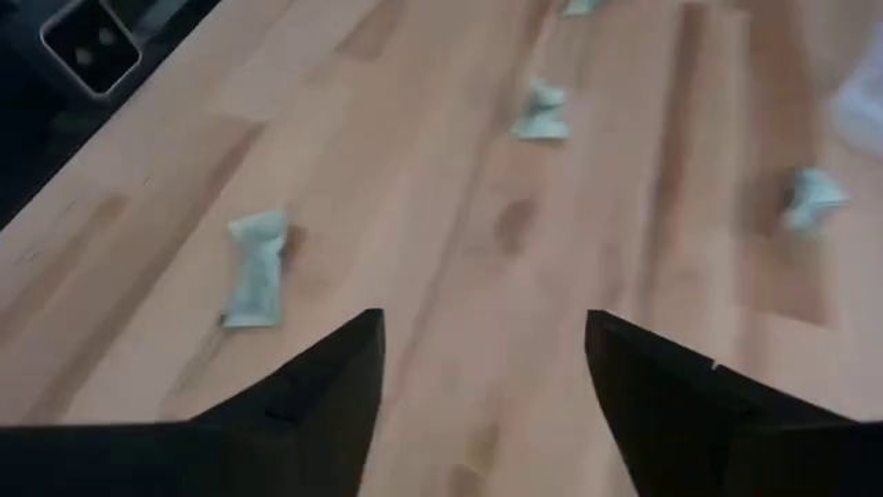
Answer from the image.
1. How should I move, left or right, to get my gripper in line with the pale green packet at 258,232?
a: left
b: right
a
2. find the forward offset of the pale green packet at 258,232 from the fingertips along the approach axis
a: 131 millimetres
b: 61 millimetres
a
